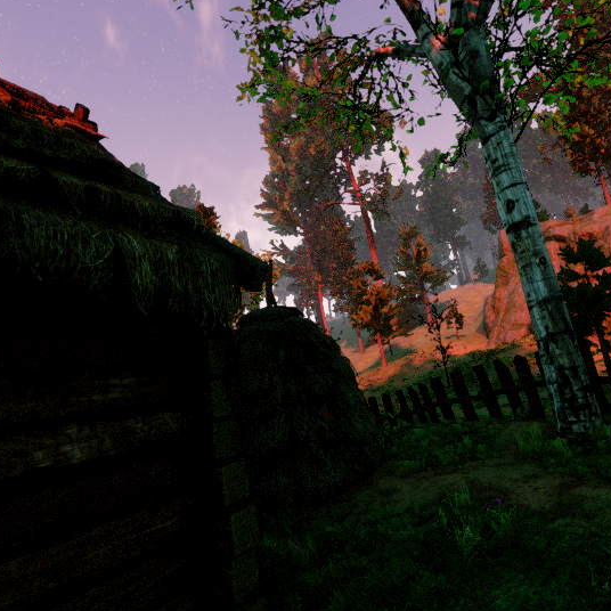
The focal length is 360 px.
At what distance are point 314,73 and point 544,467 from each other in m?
84.3

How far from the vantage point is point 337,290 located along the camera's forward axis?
64562 mm

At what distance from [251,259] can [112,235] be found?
118 centimetres

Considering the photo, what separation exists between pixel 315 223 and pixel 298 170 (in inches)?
404

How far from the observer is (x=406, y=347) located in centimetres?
4949

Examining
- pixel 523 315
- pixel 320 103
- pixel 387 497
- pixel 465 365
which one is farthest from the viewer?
pixel 320 103

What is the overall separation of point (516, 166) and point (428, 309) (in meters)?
53.4

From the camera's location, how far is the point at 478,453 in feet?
20.2

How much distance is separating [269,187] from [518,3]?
74316mm

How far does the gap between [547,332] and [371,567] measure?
16.7ft

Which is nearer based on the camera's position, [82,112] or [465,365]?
[82,112]

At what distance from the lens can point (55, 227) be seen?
2422 millimetres

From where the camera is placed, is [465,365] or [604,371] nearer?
[604,371]

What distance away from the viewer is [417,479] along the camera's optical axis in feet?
15.2

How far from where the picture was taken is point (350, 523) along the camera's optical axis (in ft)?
13.6

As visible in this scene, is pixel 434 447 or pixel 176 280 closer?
pixel 176 280

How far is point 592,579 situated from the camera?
2.23m

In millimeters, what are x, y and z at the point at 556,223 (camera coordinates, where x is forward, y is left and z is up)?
(36744, -24505, 7870)

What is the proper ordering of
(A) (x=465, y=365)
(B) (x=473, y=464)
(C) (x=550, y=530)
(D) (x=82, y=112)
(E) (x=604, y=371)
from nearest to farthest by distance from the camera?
(C) (x=550, y=530)
(B) (x=473, y=464)
(D) (x=82, y=112)
(E) (x=604, y=371)
(A) (x=465, y=365)

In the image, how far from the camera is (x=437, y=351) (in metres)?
36.7

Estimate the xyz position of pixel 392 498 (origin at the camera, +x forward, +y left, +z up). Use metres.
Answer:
(4.33, -1.05, -2.34)

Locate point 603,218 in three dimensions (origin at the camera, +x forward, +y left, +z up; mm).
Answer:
(32903, -25918, 7511)

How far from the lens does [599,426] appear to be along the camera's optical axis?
5934 mm
